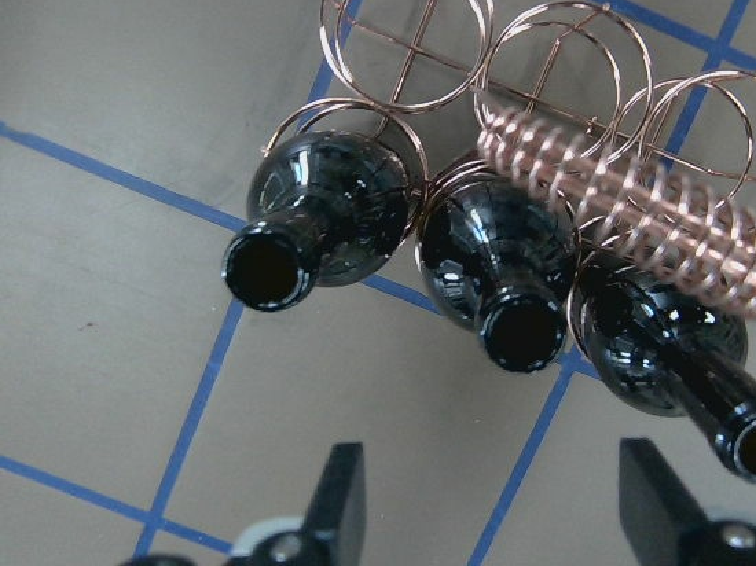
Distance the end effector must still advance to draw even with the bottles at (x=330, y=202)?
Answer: 8.6 centimetres
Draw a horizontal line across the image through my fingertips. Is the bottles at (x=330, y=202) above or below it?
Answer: above
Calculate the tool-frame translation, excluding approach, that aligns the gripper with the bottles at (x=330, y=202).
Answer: left: 5.5 centimetres / up: 6.4 centimetres
